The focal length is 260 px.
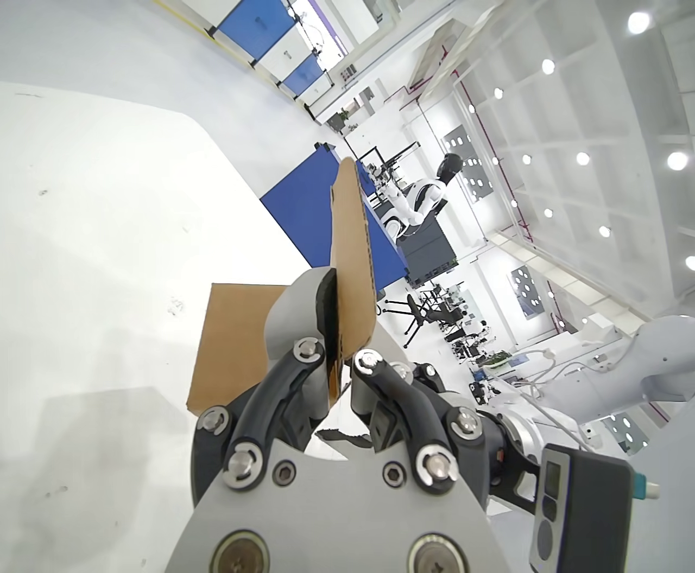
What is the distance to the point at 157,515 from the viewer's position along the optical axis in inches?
7.40

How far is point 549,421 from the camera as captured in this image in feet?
0.792

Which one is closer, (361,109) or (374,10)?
(374,10)

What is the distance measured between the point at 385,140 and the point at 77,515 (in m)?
8.453

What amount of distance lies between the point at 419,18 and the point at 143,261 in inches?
307.59

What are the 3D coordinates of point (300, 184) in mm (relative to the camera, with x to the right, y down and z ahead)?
(-146, -421, 999)

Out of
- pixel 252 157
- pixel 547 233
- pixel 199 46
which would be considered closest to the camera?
pixel 252 157

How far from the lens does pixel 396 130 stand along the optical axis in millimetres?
7060

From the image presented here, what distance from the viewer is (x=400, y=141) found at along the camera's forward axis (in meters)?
7.102

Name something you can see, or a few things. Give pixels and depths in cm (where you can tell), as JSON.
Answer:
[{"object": "white table", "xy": [80, 216], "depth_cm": 25.2}, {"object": "blue partition", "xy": [303, 216], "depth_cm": 104.9}, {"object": "carton", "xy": [351, 244]}]

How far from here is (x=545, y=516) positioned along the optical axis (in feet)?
0.409

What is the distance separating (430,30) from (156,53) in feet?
20.422

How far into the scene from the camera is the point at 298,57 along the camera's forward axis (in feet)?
15.619

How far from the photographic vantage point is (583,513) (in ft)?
0.344

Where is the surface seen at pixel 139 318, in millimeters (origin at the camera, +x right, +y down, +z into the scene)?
(-203, 25, 258)

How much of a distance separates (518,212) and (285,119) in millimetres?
6324

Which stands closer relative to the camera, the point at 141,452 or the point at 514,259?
the point at 141,452

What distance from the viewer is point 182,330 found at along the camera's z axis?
291mm
